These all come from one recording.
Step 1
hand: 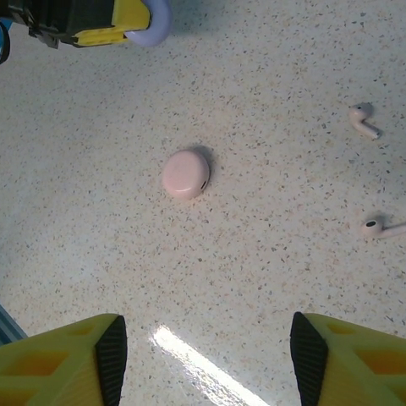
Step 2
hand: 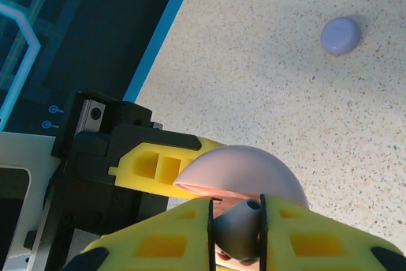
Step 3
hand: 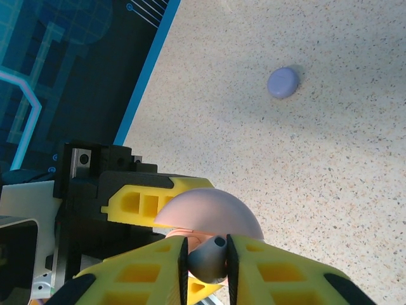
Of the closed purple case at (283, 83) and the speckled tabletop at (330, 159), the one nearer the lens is the speckled tabletop.
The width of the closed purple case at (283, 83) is 5 centimetres.
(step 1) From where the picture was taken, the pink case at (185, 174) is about 32 centimetres away.
